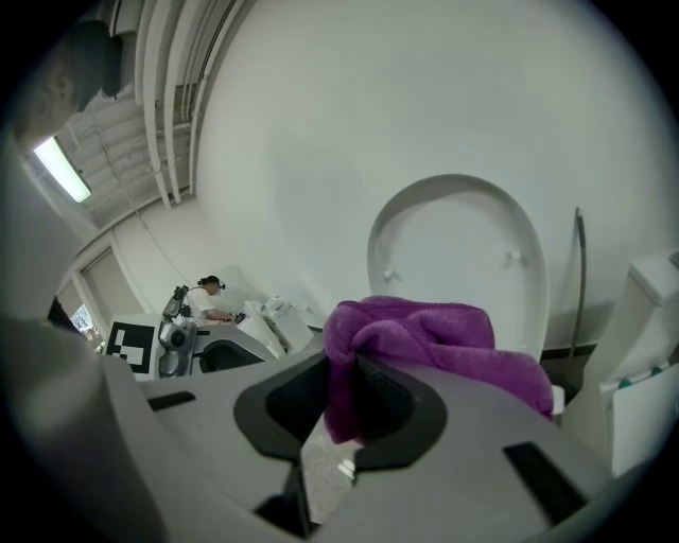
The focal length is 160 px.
The spot at pixel column 302, row 153 appears at a camera distance of 66.9 centimetres.
Between the spot at pixel column 314, row 302 and the spot at pixel column 243, row 161, the object deeper in the scene is the spot at pixel column 314, row 302.
The spot at pixel column 430, row 225 sits 29.2 centimetres from the camera.
In camera coordinates, the spot at pixel column 210, row 215 has a depth of 194.7 centimetres.
The estimated depth of the spot at pixel column 408, row 228 from the camera is 32.2 centimetres.
The distance from the camera to the spot at pixel column 284, row 329 is 100.9 centimetres.
